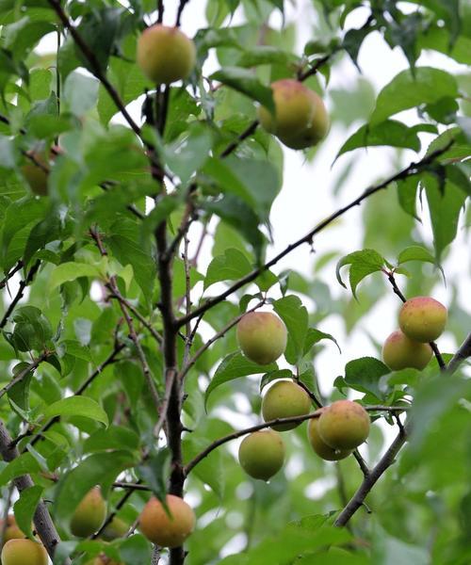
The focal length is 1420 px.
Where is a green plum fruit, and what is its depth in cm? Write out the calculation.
Position in the image: (165, 54)
Edge pixels: (142, 33), (188, 74)
Span in the image = sqrt((188 - 142)**2 + (74 - 33)**2) = 62 px
Real span ~ 3.7 cm
Distance from the camera = focal length * real span / span in the image = 1420 * 3.7 / 62 = 84.7 cm
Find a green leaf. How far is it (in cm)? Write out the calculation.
Position in the image: (384, 137)
Edge pixels: (342, 145), (435, 130)
Span in the image = sqrt((435 - 342)**2 + (145 - 130)**2) = 94 px
Real span ~ 6.2 cm
Distance from the camera = focal length * real span / span in the image = 1420 * 6.2 / 94 = 93.7 cm
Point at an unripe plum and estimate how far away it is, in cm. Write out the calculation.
Position in the image: (295, 115)
Edge pixels: (272, 84), (316, 142)
Span in the image = sqrt((316 - 272)**2 + (142 - 84)**2) = 73 px
Real span ~ 4.5 cm
Distance from the camera = focal length * real span / span in the image = 1420 * 4.5 / 73 = 87.5 cm
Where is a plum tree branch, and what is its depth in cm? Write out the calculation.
Position in the image: (316, 230)
Edge pixels: (178, 324), (453, 139)
Span in the image = sqrt((453 - 178)**2 + (324 - 139)**2) = 331 px
Real span ~ 21.3 cm
Distance from the camera = focal length * real span / span in the image = 1420 * 21.3 / 331 = 91.4 cm
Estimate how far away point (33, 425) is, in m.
1.107
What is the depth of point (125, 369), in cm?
131.2
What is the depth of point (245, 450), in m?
1.025
